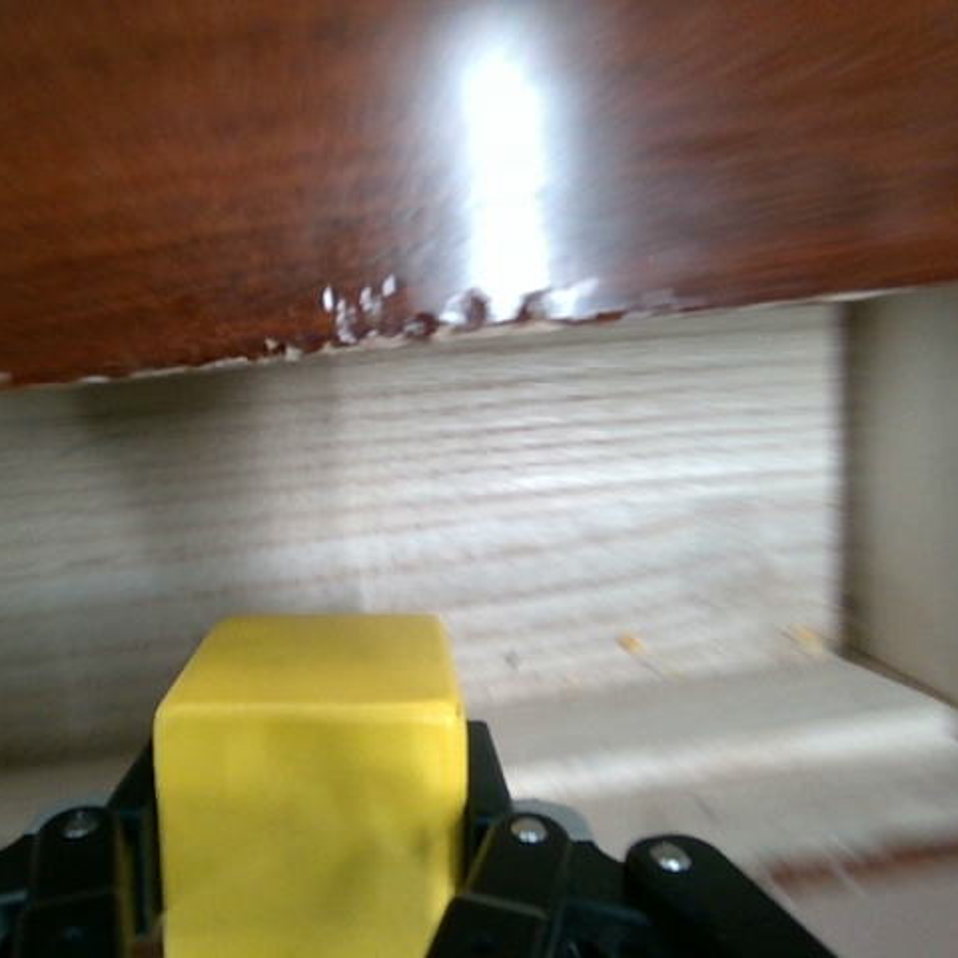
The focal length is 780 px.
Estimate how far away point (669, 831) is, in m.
0.178
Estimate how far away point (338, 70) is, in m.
0.119
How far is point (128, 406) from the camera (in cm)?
20.8
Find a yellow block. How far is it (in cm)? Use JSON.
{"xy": [310, 737], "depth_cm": 11.9}
